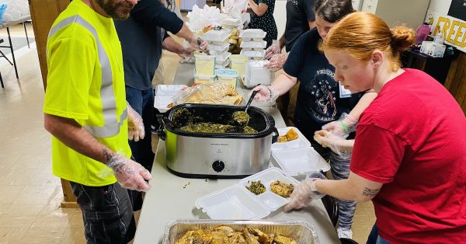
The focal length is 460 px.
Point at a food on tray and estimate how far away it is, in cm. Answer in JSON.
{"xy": [209, 95], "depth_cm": 281.5}
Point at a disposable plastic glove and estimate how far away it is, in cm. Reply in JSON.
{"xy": [130, 173], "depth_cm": 196.3}
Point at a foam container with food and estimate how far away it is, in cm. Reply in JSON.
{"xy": [245, 198], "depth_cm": 209.3}
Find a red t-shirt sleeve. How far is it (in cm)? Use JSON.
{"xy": [377, 153], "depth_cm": 162.4}
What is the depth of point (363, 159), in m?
1.657
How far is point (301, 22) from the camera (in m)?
3.695
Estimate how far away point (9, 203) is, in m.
3.450
